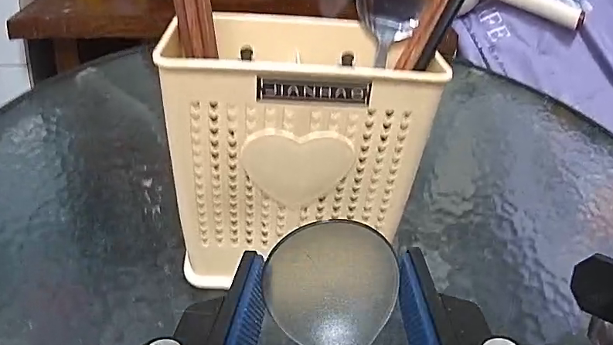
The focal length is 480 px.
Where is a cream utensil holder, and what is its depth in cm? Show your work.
Location: (303, 138)
Endpoints: (170, 157), (432, 119)
Apparent size = √((432 − 170)² + (157 − 119)²) = 265 px
Physical size ≈ 13.3 cm
Depth = focal length × physical size / apparent size = 480 × 13.3 / 265 = 24.1 cm
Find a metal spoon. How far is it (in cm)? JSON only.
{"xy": [390, 2], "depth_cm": 25.5}
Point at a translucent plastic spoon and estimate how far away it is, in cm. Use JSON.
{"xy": [332, 300], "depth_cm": 12.2}
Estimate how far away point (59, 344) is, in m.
0.228
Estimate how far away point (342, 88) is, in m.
0.218
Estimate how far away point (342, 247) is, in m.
0.134
